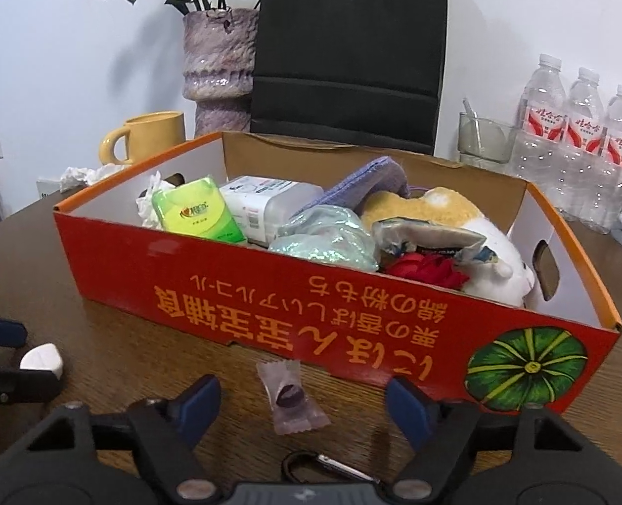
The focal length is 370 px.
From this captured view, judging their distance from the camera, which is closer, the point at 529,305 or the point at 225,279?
the point at 225,279

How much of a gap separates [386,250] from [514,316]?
0.095m

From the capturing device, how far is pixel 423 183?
13.56 inches

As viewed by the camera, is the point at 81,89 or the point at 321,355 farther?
the point at 81,89

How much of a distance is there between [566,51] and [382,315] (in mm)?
528

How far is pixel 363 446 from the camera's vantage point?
15.1 cm

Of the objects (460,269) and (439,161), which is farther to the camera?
(439,161)

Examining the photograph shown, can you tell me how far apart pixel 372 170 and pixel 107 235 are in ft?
0.539

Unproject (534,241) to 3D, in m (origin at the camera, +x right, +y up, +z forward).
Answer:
(0.187, 0.014, 0.269)

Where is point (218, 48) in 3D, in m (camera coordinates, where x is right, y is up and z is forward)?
(-0.135, 0.308, 0.477)

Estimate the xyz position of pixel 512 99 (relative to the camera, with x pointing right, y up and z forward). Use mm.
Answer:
(298, 238, 457)

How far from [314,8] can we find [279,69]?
0.334 feet

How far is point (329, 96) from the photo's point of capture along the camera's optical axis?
45.9 centimetres

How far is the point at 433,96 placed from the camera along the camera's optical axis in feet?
1.316

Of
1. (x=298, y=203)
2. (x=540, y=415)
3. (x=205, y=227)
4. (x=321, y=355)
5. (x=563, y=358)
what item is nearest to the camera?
(x=540, y=415)

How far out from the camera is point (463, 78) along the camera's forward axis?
477mm

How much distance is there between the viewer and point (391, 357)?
6.50 inches

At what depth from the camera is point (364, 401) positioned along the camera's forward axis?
175 millimetres

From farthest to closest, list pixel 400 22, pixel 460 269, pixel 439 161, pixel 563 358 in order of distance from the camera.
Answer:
1. pixel 400 22
2. pixel 439 161
3. pixel 460 269
4. pixel 563 358

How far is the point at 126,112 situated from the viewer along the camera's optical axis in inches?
29.67

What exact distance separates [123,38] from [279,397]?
86.4 centimetres

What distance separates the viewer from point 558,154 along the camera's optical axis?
0.415 meters

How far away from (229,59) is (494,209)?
41.9 cm
